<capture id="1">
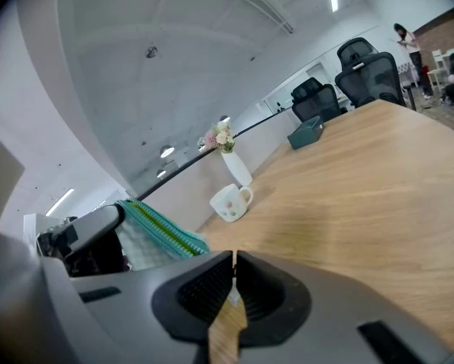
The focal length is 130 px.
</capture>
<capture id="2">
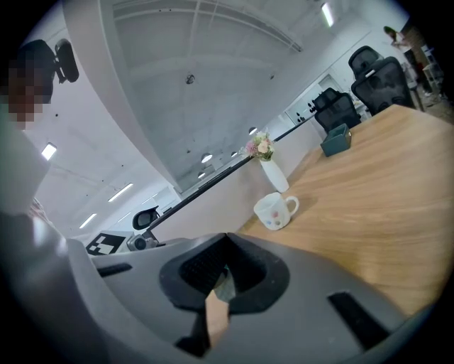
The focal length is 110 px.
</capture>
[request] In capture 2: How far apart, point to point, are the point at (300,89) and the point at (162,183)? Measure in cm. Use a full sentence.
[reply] Between the point at (300,89) and the point at (162,183), the distance is 768.8 centimetres.
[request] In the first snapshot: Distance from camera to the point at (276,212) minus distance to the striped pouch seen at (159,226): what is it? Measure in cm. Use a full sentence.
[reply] Measured from the camera, the point at (276,212) sits behind the striped pouch seen at (159,226) by 15.8 centimetres.
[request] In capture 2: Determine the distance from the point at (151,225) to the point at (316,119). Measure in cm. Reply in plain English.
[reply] Straight-line distance, the point at (151,225) to the point at (316,119): 183.7 centimetres.
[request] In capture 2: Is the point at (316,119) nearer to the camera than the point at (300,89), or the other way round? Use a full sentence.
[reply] In the depth comparison of the point at (300,89) and the point at (316,119), the closer one is the point at (316,119).
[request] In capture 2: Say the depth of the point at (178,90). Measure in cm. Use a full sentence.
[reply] Seen from the camera, the point at (178,90) lies at a depth of 215.6 centimetres.
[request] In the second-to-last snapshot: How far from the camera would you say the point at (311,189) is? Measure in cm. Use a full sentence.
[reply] The point at (311,189) has a depth from the camera of 26.0 centimetres.
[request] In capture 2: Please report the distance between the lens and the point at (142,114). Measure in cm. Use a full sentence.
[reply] The camera sees the point at (142,114) at a depth of 208.1 centimetres.
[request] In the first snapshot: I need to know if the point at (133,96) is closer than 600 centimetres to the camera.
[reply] yep
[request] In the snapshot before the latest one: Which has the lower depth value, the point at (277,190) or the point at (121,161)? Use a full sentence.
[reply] Between the point at (277,190) and the point at (121,161), the one closer to the camera is the point at (277,190).
